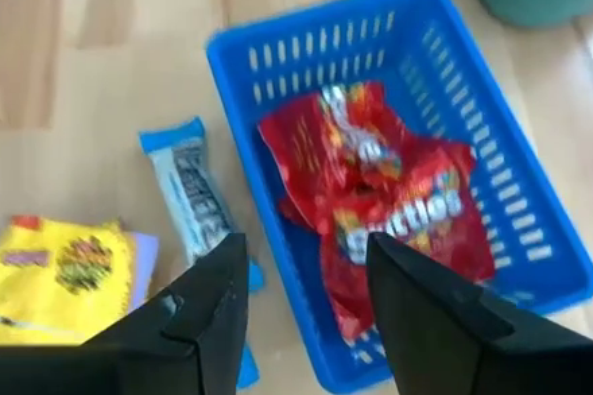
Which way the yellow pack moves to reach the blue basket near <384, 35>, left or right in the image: right.
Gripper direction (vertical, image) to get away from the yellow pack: up.
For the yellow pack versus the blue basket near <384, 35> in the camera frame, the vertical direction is down.
